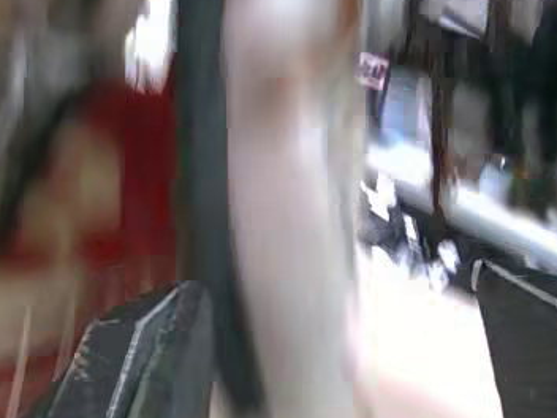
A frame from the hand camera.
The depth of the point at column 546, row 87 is 201 mm.
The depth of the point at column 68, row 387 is 63 mm.
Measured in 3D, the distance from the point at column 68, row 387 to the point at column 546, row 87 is 183 mm.
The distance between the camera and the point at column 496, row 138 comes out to 213 mm.
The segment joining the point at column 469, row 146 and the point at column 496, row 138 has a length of 9 mm.
